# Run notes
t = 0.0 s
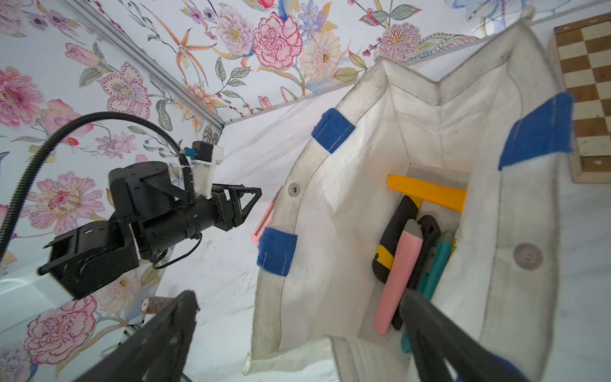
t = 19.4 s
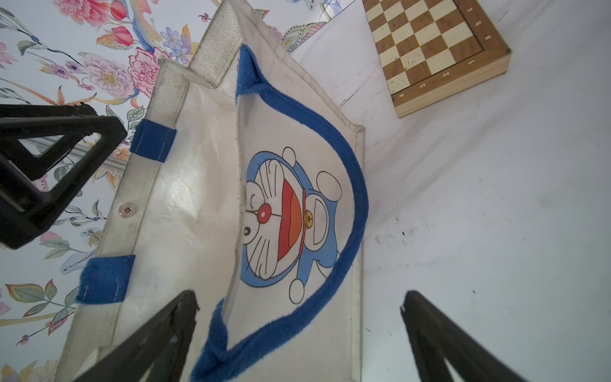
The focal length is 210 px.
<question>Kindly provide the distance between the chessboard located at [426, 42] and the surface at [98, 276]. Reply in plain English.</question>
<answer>approx 17.6 in</answer>
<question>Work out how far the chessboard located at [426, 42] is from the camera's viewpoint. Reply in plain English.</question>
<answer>About 11.3 in.</answer>
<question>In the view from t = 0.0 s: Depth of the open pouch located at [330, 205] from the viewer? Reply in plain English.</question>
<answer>10.6 in.</answer>
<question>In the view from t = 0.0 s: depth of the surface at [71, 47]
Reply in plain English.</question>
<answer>Roughly 23.0 in.</answer>
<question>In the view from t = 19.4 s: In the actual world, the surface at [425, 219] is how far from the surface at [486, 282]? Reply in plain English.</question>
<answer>Looks like 2.9 in.</answer>
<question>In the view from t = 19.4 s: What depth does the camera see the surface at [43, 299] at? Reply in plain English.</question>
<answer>Depth: 23.5 in.</answer>
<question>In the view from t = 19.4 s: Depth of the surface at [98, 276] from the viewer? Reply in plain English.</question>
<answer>The surface at [98, 276] sits about 7.6 in away.</answer>
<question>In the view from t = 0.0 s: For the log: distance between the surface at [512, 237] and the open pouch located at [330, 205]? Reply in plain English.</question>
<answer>6.5 in or so.</answer>
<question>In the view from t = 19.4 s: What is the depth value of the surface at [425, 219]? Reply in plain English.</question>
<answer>About 10.0 in from the camera.</answer>
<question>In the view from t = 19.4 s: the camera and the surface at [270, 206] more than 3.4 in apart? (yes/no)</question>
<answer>Yes</answer>
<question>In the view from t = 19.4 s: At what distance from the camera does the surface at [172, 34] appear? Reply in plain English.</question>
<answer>It's 19.9 in away.</answer>
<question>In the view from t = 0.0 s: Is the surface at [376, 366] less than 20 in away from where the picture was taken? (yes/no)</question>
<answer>Yes</answer>
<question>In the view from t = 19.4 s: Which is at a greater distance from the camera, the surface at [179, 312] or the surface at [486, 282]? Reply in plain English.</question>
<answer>The surface at [486, 282], I'd say.</answer>
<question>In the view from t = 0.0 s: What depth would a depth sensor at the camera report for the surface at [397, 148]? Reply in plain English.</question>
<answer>It's roughly 12.7 in from the lens.</answer>
